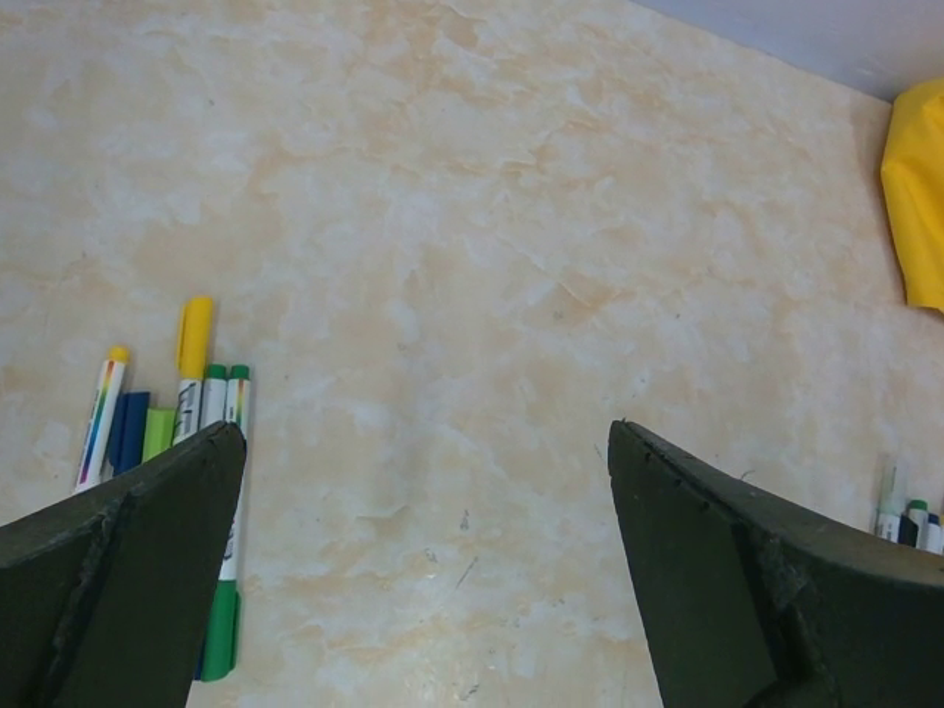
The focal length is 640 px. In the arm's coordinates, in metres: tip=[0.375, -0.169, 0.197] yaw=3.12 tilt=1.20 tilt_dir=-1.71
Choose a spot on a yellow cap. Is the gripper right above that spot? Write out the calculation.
Yellow cap: pixel (198, 310)
Where the gripper would land: (314, 502)
Offset right in the picture ≈ -0.063 m
Offset up in the picture ≈ 0.090 m
Picture right, in the arm's axes = (cos(yaw), sin(yaw)) = (cos(3.12), sin(3.12)) = (-1.000, 0.022)
Picture up, in the arm's axes = (-sin(yaw), cos(yaw)) = (-0.022, -1.000)
Move = offset right × picture right + offset up × picture up = -0.063 × (-1.000, 0.022) + 0.090 × (-0.022, -1.000) = (0.061, -0.091) m
New position = tip + move = (0.375, -0.169) + (0.061, -0.091) = (0.436, -0.260) m
Distance to move = √(0.061² + (-0.091)²) = 0.110 m
Lined up (within 0.02 m)? 0.110 ≥ 0.02, so no
